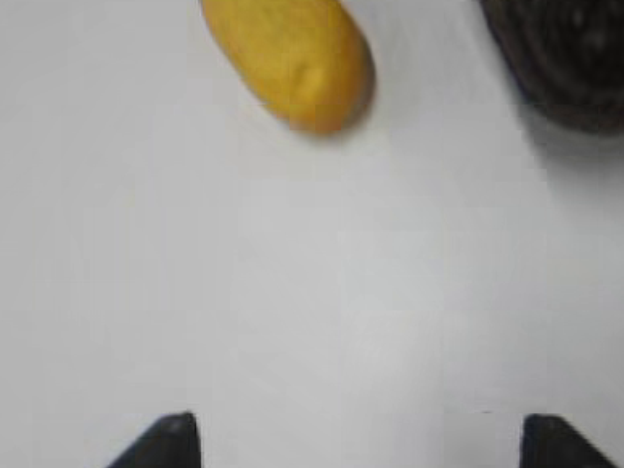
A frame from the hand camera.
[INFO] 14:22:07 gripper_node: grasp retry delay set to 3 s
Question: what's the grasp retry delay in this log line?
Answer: The grasp retry delay is 3 s.

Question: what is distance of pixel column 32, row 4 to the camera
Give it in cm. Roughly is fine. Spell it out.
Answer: Forty-six centimetres.

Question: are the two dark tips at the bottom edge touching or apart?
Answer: Apart

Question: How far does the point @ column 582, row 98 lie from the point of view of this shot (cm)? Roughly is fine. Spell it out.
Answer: Twenty-nine centimetres.

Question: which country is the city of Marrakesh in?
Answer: Marrakesh is in Morocco.

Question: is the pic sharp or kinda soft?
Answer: It's soft and blurry, with little fine detail.

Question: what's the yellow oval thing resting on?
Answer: It's lying on a plain whitish-grey surface.

